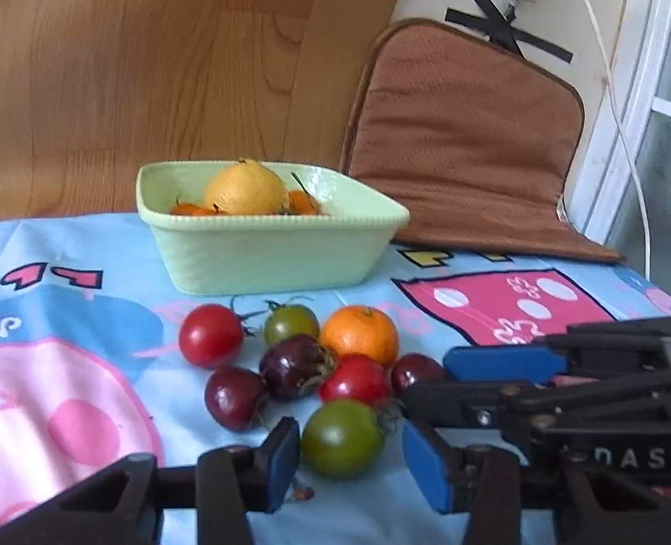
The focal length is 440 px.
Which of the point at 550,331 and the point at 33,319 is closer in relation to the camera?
the point at 33,319

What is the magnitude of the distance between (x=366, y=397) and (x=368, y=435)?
29 millimetres

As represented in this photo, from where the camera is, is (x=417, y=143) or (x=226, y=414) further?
(x=417, y=143)

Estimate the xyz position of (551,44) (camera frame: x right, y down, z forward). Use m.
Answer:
(0.293, -0.330, 0.504)

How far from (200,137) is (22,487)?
1.218 ft

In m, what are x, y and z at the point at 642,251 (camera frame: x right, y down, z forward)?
(0.477, -0.047, 0.570)

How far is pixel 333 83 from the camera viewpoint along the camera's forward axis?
1.447 ft

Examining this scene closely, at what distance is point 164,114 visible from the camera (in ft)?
1.281

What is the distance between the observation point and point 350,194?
0.358 meters

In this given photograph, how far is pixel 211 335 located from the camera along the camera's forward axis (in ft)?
0.616

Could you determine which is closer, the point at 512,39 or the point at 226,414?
the point at 226,414

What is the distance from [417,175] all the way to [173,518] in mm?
460

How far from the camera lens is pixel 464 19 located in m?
0.449

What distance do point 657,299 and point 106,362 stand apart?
0.523 m

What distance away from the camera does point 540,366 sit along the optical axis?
0.178 meters

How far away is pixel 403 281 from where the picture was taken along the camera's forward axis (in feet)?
1.028

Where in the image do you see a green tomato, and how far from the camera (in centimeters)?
[340,438], 13.9 centimeters

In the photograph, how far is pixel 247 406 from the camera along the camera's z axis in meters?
0.160
